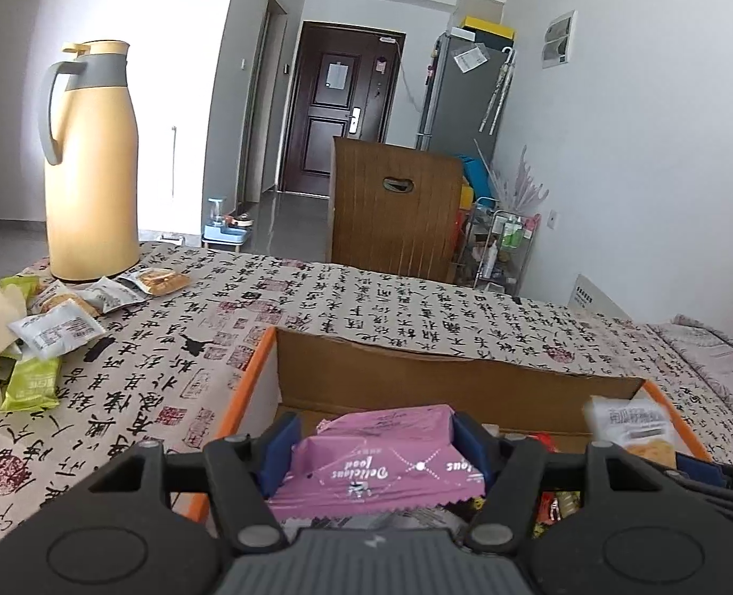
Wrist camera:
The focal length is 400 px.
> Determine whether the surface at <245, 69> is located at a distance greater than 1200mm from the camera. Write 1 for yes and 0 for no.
1
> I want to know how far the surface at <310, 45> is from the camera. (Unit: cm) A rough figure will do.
About 392cm
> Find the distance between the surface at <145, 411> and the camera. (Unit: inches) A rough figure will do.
About 10in
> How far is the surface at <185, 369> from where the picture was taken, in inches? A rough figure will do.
About 13in
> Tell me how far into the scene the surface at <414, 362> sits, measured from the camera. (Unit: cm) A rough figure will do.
About 28cm
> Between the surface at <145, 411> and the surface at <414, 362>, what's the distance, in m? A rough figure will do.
About 0.21m
